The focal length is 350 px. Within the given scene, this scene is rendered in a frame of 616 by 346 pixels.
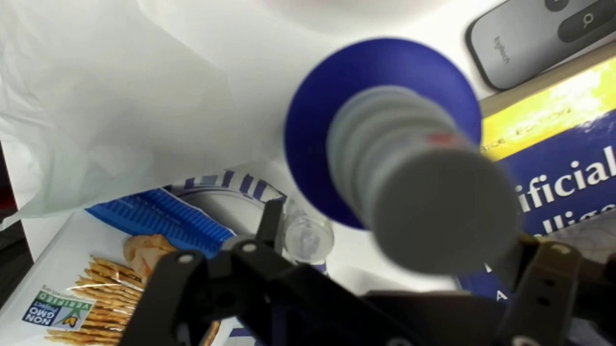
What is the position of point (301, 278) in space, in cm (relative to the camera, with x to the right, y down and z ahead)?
(-0.2, 2.7, 9.3)

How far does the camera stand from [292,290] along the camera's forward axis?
88 millimetres

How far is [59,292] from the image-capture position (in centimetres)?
17.2

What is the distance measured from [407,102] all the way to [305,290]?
0.051 metres

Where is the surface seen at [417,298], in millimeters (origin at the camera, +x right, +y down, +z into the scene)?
(28, 33, 94)

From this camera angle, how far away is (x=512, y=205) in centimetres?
4.2

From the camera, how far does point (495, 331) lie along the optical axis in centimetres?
7.5

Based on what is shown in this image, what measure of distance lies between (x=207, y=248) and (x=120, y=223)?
5.1cm

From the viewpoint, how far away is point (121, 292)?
183 mm

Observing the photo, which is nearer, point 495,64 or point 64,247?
point 64,247

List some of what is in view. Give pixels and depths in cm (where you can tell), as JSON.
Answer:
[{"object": "pretzel bag", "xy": [111, 283], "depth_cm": 18.1}, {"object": "grey nozzle", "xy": [442, 212], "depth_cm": 4.3}, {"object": "remote", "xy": [534, 43], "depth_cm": 19.9}, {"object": "clear lid", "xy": [308, 238]}, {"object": "crumpled sheet", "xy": [145, 96], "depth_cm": 17.6}]

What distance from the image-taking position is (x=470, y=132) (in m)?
0.086

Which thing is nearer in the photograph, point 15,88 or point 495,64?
point 15,88

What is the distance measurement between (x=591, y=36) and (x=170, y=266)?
242 mm

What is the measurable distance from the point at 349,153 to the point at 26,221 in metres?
0.288

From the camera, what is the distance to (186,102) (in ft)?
0.611

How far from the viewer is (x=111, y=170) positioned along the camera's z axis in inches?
6.80

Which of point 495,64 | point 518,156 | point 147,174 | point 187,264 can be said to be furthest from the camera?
point 495,64
